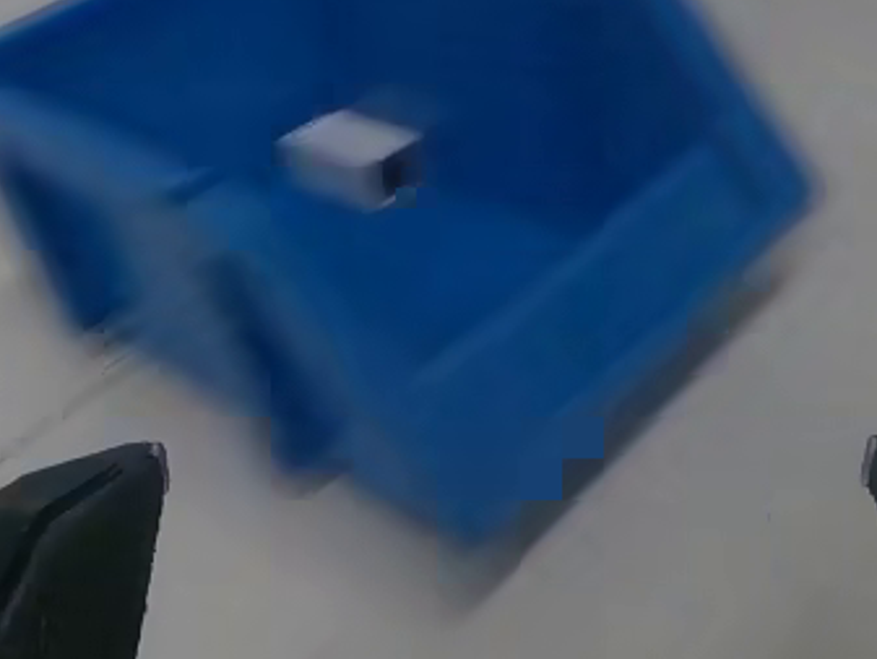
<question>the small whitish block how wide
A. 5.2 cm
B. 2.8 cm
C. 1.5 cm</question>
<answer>B</answer>
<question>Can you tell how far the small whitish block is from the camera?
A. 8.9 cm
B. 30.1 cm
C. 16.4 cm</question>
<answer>B</answer>
